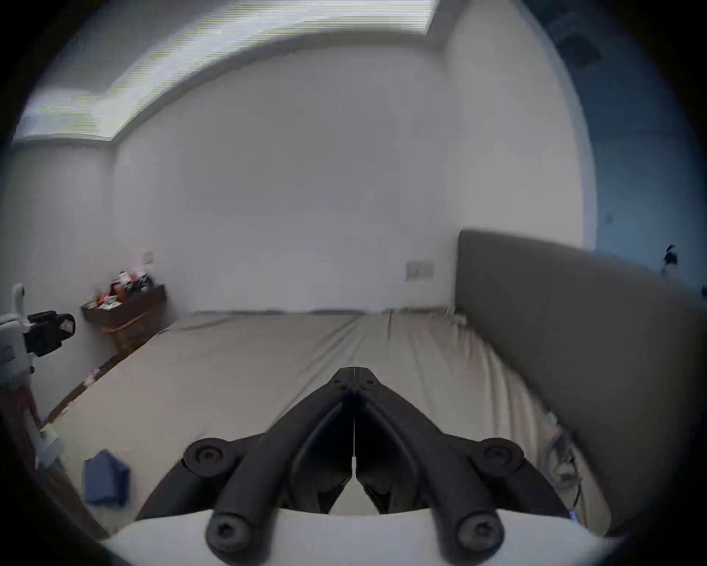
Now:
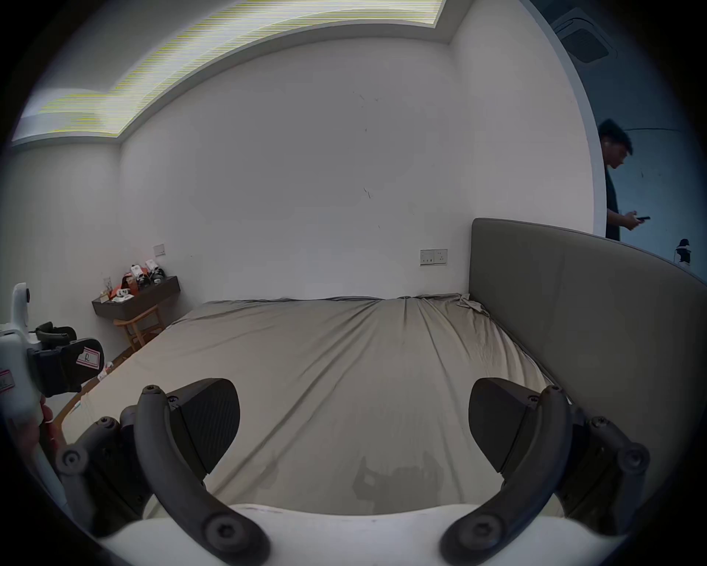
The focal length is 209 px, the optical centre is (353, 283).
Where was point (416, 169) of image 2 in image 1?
[403, 181]
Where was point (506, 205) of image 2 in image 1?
[494, 217]
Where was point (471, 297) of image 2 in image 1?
[457, 311]
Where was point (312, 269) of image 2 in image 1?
[297, 281]
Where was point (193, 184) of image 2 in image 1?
[182, 193]
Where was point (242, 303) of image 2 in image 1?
[228, 313]
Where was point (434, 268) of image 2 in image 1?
[420, 281]
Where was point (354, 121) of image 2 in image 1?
[341, 132]
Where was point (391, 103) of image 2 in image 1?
[379, 114]
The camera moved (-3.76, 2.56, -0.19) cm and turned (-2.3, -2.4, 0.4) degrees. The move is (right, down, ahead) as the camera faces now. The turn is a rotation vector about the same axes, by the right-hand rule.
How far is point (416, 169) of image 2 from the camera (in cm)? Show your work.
Match in image 1: (403, 181)
Lens distortion: too large to triangulate
Depth by eye ≈ 106.9 cm
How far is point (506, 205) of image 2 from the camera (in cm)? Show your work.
Match in image 1: (494, 217)
Lens distortion: too large to triangulate
Depth by eye ≈ 100.0 cm
